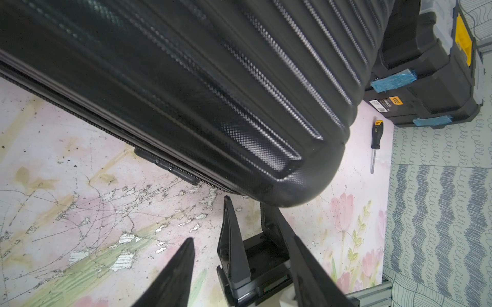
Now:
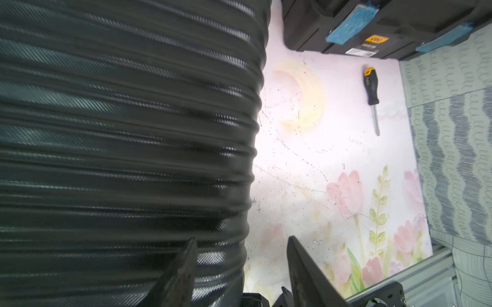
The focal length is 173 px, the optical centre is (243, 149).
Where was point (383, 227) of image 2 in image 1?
[358, 249]
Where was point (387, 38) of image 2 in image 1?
[402, 103]
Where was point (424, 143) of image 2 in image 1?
[392, 193]
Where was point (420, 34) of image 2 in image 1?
[423, 110]
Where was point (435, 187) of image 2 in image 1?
[392, 230]
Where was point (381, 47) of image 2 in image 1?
[393, 109]
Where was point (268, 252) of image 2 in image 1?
hidden
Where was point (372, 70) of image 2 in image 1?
[381, 122]
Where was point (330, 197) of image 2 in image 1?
[332, 209]
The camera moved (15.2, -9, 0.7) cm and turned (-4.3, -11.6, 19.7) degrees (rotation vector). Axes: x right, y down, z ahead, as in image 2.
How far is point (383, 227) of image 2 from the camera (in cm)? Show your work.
Same point in image 1: (358, 249)
Lens distortion: small, but non-square pixels can throw off triangulation
Depth by eye ≈ 43.3 cm
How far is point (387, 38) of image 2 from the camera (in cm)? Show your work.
Same point in image 1: (402, 103)
Lens distortion: small, but non-square pixels can throw off triangulation
Depth by eye ≈ 36.2 cm
